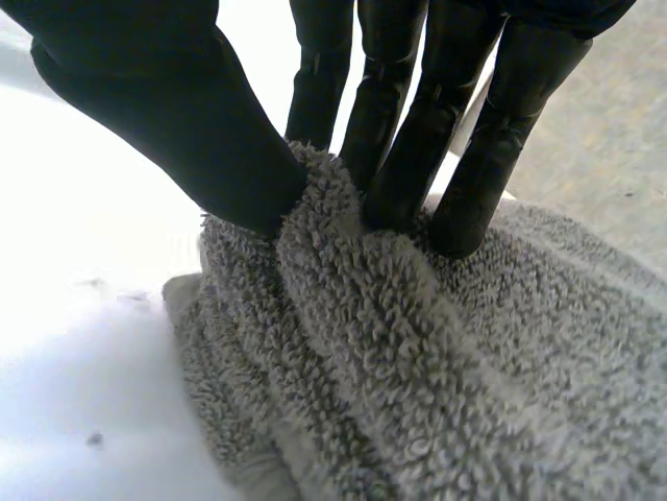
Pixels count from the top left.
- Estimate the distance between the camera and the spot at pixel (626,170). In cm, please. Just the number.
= 61.0
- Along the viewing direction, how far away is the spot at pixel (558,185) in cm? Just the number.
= 69.1
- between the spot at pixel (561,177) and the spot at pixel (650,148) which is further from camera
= spot at pixel (561,177)
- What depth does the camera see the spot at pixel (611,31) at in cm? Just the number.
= 65.2
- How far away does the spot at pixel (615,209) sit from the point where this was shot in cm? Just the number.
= 61.6
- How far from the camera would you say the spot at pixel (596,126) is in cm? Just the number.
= 65.3
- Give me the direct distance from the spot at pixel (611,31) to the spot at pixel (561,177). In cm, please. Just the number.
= 23.9
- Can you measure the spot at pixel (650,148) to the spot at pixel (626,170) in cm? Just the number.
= 4.0
